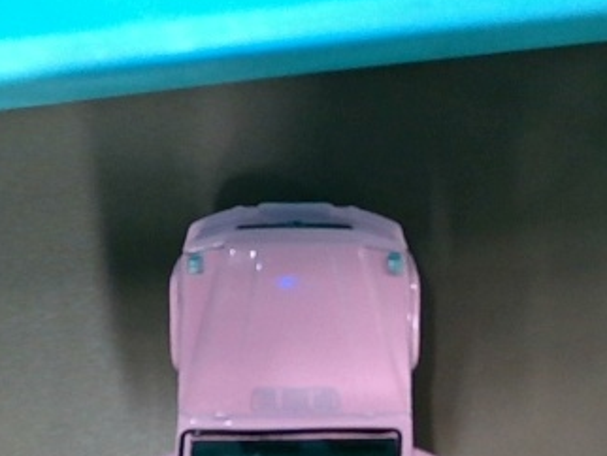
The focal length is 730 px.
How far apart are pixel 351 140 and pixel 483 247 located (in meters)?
0.04

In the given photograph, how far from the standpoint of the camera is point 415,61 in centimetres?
17.5

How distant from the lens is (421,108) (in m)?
0.18

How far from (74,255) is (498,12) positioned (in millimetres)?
121

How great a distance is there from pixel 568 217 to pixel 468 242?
0.03 metres

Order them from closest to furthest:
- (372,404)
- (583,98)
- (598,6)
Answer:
1. (598,6)
2. (372,404)
3. (583,98)

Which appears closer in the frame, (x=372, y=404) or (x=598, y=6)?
(x=598, y=6)

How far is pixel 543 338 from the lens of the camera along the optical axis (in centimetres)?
18.5

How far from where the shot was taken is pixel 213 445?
145 mm

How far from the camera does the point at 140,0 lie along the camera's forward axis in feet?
0.60

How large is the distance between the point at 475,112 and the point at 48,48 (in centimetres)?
10.6

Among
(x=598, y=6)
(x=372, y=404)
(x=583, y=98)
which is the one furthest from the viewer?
(x=583, y=98)

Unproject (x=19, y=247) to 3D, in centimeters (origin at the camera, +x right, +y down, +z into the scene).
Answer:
(-7.0, 0.5, 18.6)

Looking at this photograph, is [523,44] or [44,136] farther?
[44,136]

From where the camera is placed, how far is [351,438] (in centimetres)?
14.5

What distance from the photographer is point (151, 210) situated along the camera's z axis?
0.608 feet

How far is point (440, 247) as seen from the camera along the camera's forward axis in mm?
185

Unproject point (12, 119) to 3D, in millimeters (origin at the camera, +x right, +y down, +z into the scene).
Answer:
(-71, -26, 183)

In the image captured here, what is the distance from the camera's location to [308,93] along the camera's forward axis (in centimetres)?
18.2

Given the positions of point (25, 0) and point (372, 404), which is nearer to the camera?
point (372, 404)

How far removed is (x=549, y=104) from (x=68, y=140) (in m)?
0.12

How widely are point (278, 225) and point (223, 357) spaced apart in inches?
1.21

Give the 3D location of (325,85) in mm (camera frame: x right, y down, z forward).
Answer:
(6, -35, 182)
